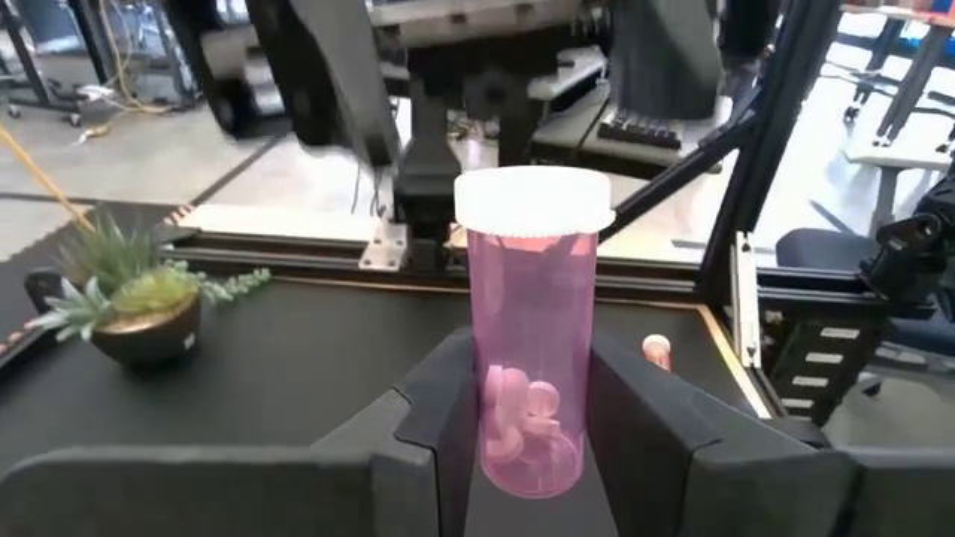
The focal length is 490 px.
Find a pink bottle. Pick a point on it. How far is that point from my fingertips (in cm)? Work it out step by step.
Where the fingertips would meet: pixel (526, 358), depth: about 11.0 cm
Pink bottle: pixel (531, 209), depth: about 8.0 cm
Ahead = object depth - fingertip depth = 8.0 - 11.0 = -3.0 cm
Right of the fingertips: about -0.2 cm
Down from the fingertips: about -3.0 cm
Total distance = sqrt(ahead^2 + right^2 + down^2) = sqrt((-3.0)^2 + (-0.2)^2 + (-3.0)^2) = 4.2 cm
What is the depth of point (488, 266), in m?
0.086
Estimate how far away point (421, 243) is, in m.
0.599
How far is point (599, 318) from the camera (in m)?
0.572
